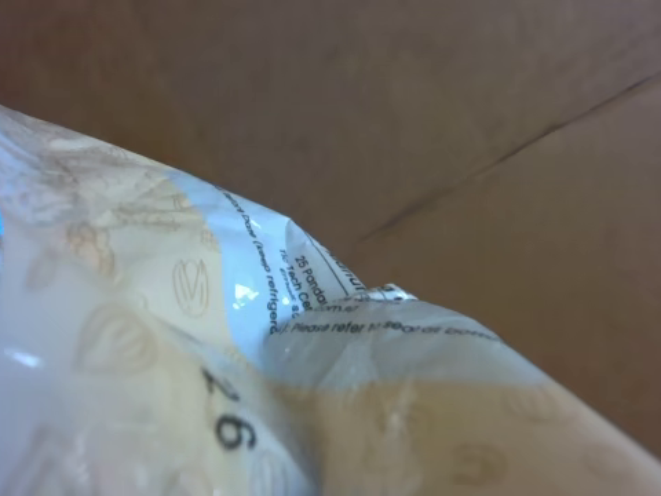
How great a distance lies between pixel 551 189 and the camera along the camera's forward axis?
0.588 feet

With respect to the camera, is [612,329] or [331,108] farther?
[612,329]

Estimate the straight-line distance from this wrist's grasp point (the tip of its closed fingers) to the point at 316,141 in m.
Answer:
0.109

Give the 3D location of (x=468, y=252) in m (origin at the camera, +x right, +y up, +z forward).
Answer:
(0.058, -0.002, 0.189)

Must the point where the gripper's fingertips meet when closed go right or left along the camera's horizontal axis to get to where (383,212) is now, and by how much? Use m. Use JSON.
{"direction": "right", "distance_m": 0.022}

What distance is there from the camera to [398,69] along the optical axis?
0.538ft

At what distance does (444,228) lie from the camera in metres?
0.185

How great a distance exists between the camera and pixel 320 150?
174 millimetres

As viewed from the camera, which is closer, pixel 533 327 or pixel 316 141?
pixel 316 141

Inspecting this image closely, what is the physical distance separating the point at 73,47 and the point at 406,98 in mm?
124

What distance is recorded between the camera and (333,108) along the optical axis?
0.553 ft

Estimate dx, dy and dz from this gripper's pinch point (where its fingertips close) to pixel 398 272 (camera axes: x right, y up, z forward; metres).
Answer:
(0.029, 0.024, 0.096)

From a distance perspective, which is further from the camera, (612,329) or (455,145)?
(612,329)

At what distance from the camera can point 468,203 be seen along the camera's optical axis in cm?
18.1

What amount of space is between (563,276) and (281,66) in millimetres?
145

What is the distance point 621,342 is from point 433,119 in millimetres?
136

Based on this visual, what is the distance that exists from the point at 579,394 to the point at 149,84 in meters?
0.233

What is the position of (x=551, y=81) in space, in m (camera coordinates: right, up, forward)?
(0.083, 0.062, 0.165)

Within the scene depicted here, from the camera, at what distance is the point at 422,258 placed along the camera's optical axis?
0.621 ft

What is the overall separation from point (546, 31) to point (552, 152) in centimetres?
4.4

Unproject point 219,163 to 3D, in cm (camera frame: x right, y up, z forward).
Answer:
(-4.4, 3.3, 17.6)

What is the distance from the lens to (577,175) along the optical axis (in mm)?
177

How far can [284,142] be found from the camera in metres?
0.173

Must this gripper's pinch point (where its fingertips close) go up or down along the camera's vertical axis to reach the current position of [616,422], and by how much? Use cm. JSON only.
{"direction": "down", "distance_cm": 5.1}

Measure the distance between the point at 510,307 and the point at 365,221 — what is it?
3.00 inches
